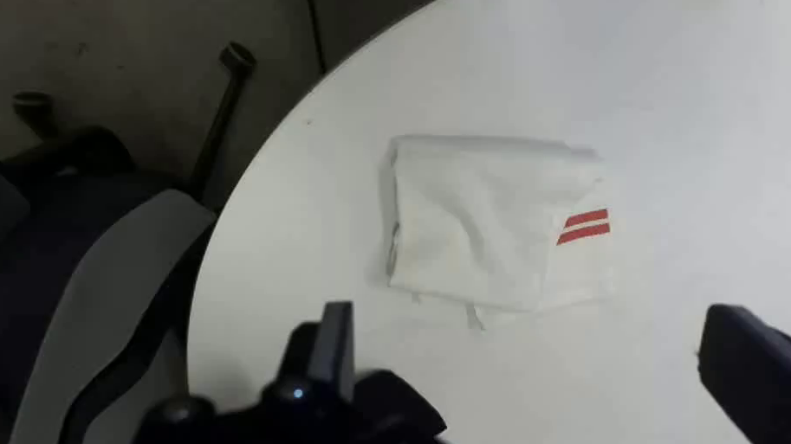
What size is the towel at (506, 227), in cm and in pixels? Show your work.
Actual size ≈ 18.9 cm
Edge pixels: (396, 225), (600, 230)
Size in pixels = √((600 - 396)² + (230 - 225)²) = 204 px
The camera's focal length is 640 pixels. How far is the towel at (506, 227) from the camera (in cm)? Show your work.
Distance = focal length · actual size / size in pixels = 640 · 18.9 / 204 = 59.3 cm
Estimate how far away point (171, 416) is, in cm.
10.2
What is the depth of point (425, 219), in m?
0.578
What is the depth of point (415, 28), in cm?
52.2
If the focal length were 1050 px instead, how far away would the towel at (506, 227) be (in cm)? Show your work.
Distance = focal length · actual size / size in pixels = 1050 · 18.9 / 204 = 97.3 cm
